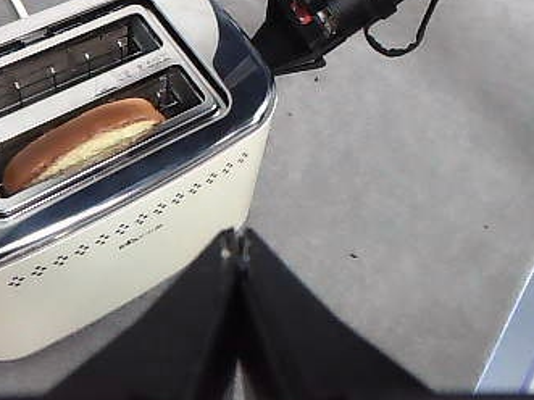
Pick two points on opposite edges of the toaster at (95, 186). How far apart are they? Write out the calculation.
True size: about 21.2 cm
Edges: (10, 22), (148, 287)
Apparent size = sqrt((148 - 10)^2 + (287 - 22)^2) = 299 px
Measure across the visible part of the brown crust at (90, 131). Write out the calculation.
True size: about 9.7 cm
Edges: (3, 174), (150, 103)
Apparent size = sqrt((150 - 3)^2 + (174 - 103)^2) = 163 px
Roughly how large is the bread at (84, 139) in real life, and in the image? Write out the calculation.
True size: about 9.8 cm
Edges: (1, 181), (151, 106)
Apparent size = sqrt((151 - 1)^2 + (181 - 106)^2) = 168 px
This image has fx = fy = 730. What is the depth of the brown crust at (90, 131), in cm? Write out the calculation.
Depth = focal length * true size / apparent size = 730 * 9.7 / 163 = 43.4 cm
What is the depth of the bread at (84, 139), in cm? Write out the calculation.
Depth = focal length * true size / apparent size = 730 * 9.8 / 168 = 42.6 cm
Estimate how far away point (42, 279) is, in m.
0.43
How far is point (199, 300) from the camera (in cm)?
10.1
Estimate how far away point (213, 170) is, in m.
0.46
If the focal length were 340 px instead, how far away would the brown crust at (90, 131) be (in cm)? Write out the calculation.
Depth = focal length * true size / apparent size = 340 * 9.7 / 163 = 20.2 cm
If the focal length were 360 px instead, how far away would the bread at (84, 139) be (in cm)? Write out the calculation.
Depth = focal length * true size / apparent size = 360 * 9.8 / 168 = 21.0 cm
